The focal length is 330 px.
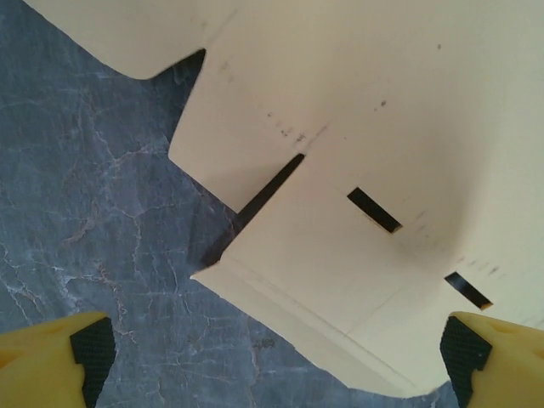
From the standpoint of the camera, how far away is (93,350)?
0.084m

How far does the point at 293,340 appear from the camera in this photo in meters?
0.156

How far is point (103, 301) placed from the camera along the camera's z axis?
0.163 m

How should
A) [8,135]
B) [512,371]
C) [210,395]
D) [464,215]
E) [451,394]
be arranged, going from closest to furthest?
1. [512,371]
2. [464,215]
3. [8,135]
4. [451,394]
5. [210,395]

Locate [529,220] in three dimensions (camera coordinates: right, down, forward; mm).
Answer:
(85, 6, 110)

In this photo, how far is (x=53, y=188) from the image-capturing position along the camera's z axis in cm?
14.2

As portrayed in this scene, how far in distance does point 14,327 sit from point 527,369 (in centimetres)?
22.3

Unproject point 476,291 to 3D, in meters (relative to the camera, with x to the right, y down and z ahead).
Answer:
(0.074, 0.034, 0.122)

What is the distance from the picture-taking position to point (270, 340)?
0.160 metres

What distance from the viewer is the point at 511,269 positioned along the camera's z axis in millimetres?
117

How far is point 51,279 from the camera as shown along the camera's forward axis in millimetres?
162

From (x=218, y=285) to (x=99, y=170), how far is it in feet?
0.225

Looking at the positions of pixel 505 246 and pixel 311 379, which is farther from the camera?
pixel 311 379

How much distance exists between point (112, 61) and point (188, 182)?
0.165ft

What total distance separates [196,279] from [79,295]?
0.066 metres

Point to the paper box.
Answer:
(357, 169)

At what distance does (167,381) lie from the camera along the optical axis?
0.591 feet

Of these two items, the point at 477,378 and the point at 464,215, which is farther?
the point at 464,215
